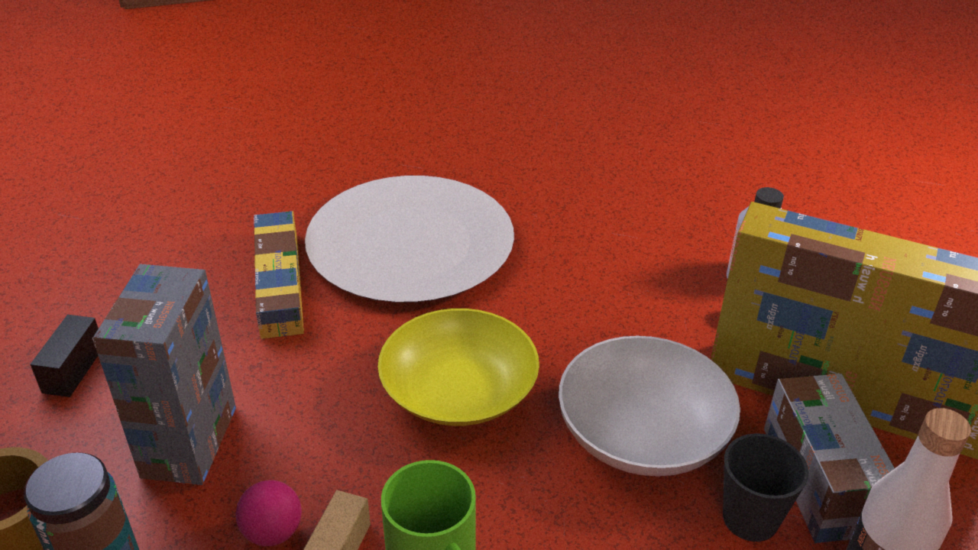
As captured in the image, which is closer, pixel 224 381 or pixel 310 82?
pixel 224 381

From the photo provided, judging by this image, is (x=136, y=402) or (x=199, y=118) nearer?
(x=136, y=402)

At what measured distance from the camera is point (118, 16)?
170.5 centimetres

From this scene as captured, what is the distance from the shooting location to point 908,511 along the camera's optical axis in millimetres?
719

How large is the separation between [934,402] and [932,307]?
11.3cm

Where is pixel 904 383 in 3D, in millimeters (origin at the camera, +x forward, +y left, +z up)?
(944, -399, -105)

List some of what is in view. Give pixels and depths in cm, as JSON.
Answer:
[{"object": "cup", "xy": [762, 475], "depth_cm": 90.2}, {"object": "bottle", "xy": [915, 491], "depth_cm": 71.3}]

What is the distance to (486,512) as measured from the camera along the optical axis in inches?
35.67

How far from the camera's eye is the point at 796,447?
2.980 feet

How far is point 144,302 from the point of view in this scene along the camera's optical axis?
2.787 ft

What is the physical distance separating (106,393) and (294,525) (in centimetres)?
29.2

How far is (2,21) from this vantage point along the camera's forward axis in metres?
1.684

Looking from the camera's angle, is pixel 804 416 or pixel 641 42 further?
pixel 641 42

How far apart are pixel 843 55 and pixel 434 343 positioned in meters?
0.957

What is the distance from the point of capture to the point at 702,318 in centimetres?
111.5

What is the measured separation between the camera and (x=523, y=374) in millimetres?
1016

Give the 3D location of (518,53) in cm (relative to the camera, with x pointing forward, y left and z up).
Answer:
(161.2, -4.8, 36.3)

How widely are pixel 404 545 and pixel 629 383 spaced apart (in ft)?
1.127
